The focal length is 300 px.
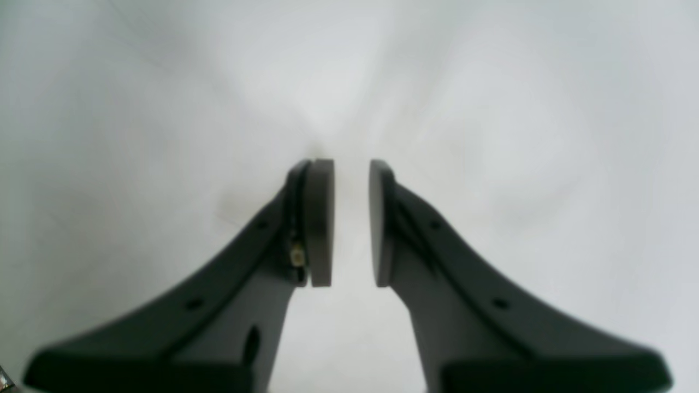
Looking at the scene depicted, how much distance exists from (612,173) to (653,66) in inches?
2.91

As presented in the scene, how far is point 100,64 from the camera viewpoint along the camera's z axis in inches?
7.38

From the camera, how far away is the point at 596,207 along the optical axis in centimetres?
18.3

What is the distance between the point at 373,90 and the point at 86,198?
191 mm

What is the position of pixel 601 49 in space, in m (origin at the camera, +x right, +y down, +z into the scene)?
(0.158, -0.092, 0.186)

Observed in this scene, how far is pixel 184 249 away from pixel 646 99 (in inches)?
11.91

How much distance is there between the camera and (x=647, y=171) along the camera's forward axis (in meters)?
0.18

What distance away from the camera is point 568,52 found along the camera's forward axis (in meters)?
0.19

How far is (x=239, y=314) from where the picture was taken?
2.43 inches

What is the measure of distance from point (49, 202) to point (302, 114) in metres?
0.17

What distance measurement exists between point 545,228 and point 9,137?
1.118 feet

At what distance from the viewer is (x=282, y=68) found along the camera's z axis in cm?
18.7

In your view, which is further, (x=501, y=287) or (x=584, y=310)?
(x=584, y=310)

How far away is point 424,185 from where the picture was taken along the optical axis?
0.604 ft

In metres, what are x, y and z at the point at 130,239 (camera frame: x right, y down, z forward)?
(-0.136, 0.027, 0.184)

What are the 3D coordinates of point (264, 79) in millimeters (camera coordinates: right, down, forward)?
(-54, -74, 187)

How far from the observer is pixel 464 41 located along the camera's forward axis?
7.34 inches

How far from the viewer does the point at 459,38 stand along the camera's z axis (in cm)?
18.6

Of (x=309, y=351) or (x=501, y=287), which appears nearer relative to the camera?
(x=501, y=287)

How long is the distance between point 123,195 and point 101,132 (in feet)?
0.14
